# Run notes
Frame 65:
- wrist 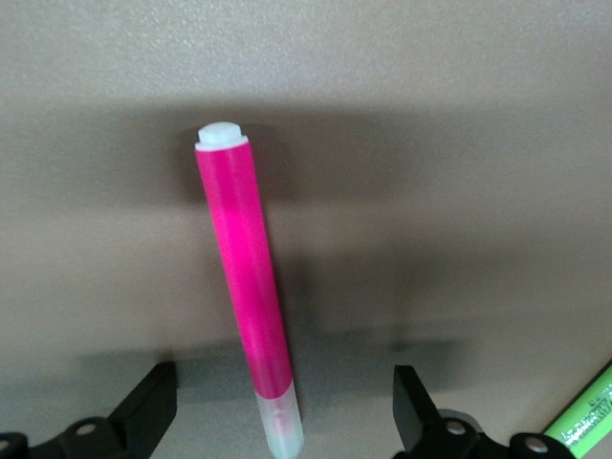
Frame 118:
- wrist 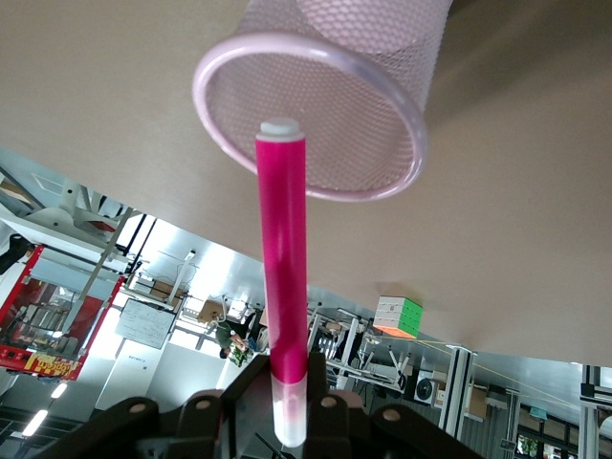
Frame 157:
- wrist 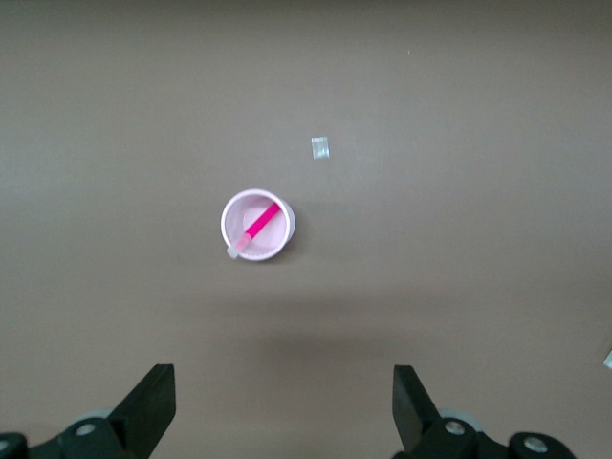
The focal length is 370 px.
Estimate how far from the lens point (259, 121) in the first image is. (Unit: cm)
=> 11.0 cm
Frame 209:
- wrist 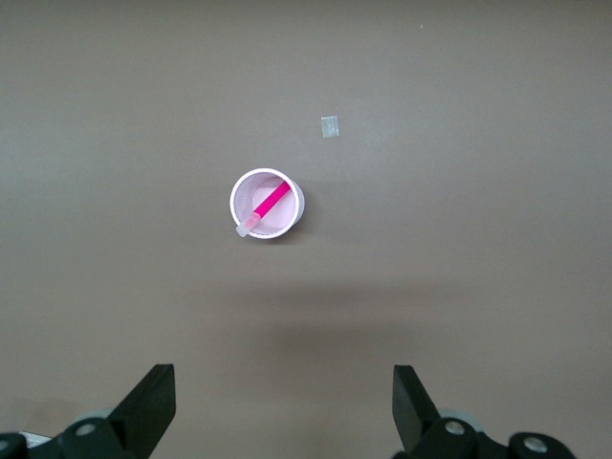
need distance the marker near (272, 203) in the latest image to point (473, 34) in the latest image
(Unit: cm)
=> 36.4 cm
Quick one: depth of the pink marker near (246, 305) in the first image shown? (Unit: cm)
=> 12.3 cm
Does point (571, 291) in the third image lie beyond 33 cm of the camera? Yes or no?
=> yes
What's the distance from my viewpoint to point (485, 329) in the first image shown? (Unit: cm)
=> 15.2 cm
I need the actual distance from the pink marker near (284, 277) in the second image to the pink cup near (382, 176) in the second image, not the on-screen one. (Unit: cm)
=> 6.6 cm
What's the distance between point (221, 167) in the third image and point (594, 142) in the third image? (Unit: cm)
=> 54.3 cm
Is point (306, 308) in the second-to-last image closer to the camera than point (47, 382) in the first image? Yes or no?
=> no
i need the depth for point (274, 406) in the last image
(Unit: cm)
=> 59.7 cm
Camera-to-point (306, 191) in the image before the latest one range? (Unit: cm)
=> 55.5 cm
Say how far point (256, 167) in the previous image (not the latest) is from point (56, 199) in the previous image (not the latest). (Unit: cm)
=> 32.1 cm
